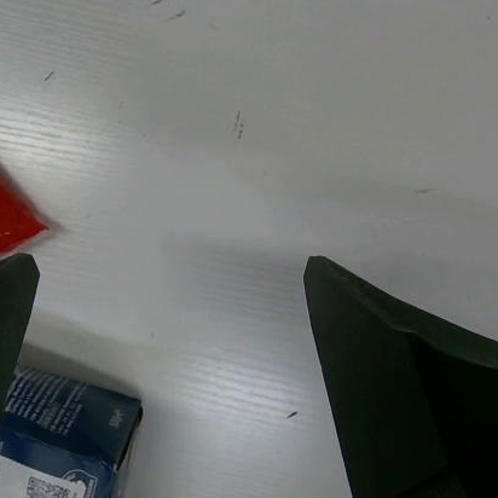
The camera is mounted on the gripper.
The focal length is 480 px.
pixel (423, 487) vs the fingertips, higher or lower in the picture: Lower.
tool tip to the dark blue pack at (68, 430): 0.14 m.
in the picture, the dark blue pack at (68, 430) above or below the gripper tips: Below.
